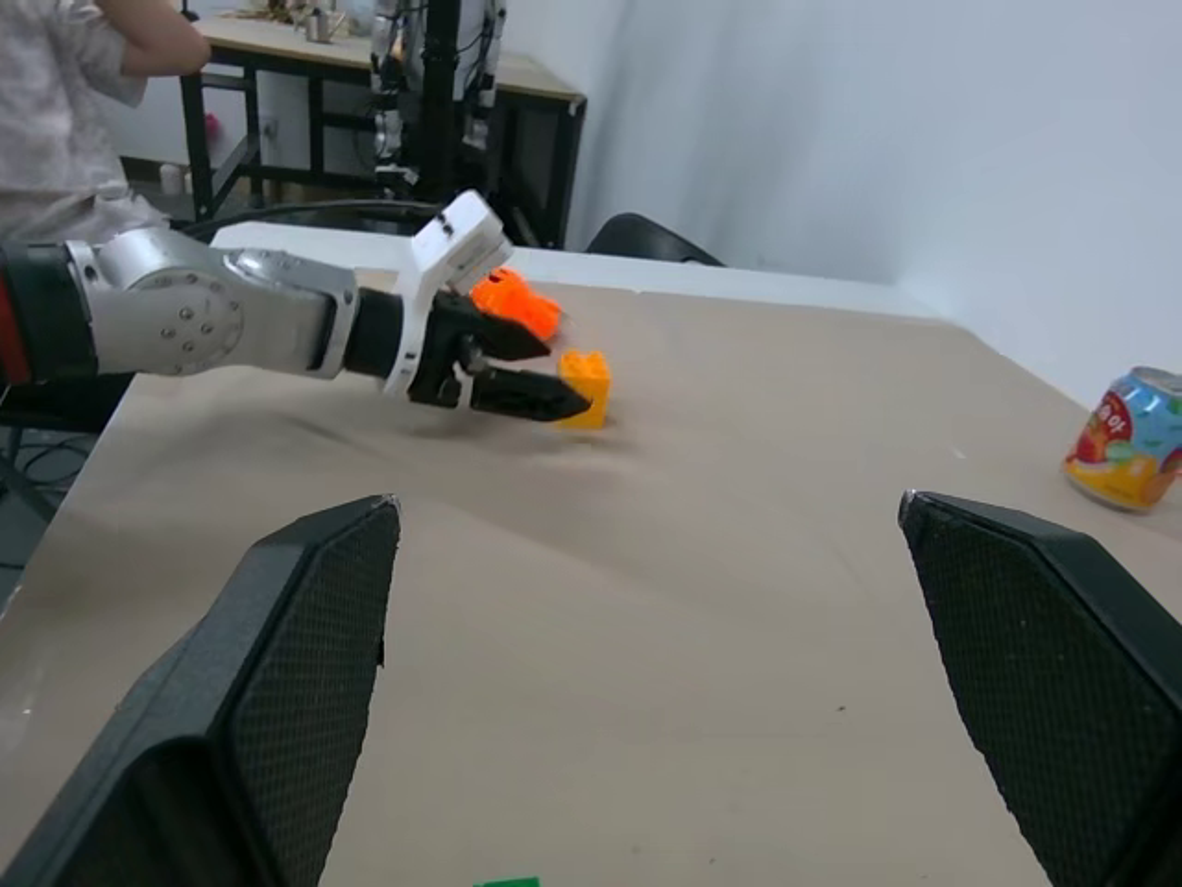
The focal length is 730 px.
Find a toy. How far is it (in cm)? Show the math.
Pixel: (584, 370)
Endpoints: (582, 429), (586, 353)
Size in the image = sqrt((586 - 582)^2 + (429 - 353)^2) = 76 px
True size ≈ 4.8 cm
Distance from the camera = focal length * true size / size in the image = 730 * 4.8 / 76 = 46.1 cm
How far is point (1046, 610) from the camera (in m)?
0.071
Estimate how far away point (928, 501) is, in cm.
9.4
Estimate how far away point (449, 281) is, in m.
0.394
